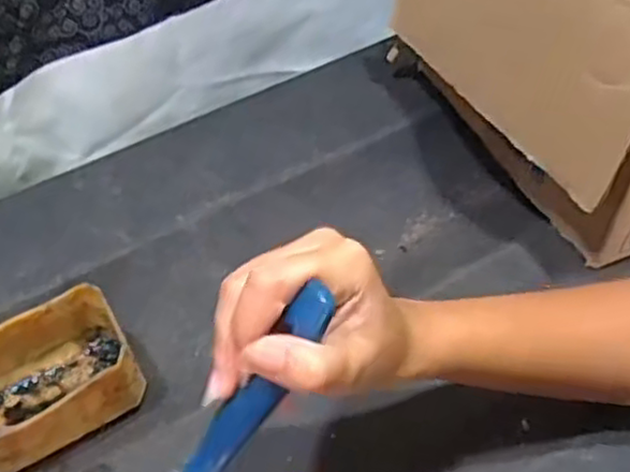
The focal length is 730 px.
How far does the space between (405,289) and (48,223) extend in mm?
261

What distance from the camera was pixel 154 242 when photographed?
1.722ft

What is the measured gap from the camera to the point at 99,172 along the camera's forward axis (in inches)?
22.28

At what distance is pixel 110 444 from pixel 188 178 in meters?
0.213

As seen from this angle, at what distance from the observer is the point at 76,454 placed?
0.429 metres

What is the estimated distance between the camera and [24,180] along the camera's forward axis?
2.512 feet

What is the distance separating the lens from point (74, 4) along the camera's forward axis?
698mm

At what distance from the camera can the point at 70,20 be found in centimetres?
70.7

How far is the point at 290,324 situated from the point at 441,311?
0.331 feet

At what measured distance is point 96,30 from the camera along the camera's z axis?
2.377ft

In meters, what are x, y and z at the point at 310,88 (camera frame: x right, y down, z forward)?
(-0.007, -0.119, 0.620)

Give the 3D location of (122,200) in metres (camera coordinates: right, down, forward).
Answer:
(-0.147, -0.026, 0.546)

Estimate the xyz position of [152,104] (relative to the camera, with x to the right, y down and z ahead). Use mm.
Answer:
(-182, -143, 812)

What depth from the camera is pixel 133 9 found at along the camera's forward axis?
73.1cm

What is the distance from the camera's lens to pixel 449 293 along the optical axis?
0.501 metres
